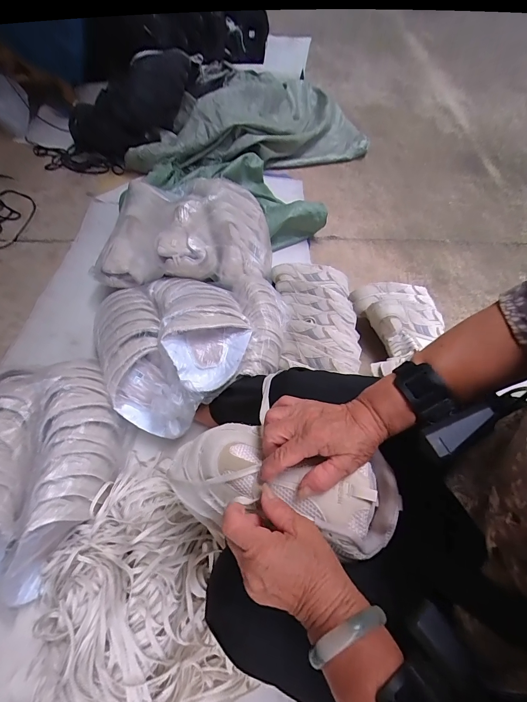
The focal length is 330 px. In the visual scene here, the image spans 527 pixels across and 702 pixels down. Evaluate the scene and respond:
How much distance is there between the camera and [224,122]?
1.321 m

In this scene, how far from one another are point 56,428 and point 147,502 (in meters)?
0.219

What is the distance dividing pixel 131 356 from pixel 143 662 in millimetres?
501

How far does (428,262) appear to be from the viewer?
1.152 meters

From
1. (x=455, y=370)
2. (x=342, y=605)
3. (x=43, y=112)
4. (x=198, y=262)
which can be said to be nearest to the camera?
(x=342, y=605)

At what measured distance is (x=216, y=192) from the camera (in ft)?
3.183

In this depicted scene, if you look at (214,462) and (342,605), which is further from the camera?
(214,462)

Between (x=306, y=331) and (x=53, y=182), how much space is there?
50.42 inches

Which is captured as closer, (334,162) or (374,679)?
(374,679)

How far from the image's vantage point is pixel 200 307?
0.737 metres

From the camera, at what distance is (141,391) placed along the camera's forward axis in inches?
28.75

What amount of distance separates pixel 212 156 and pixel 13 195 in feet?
2.501

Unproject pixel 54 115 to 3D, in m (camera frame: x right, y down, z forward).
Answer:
(-0.920, -1.037, 1.470)

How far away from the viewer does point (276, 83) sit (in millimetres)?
1546

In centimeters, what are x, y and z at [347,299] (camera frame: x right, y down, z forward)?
(22.2, -13.7, 88.6)

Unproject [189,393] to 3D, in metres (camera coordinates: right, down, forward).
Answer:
(-0.144, 0.084, 0.652)

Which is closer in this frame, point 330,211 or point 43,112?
point 330,211

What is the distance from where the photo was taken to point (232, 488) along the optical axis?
361mm

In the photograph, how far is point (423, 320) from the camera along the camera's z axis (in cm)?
83.8

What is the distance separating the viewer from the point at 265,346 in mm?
728

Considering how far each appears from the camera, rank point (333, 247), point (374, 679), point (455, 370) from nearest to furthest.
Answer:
point (374, 679)
point (455, 370)
point (333, 247)

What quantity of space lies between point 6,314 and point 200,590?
929mm

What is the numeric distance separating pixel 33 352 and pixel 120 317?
32.1cm
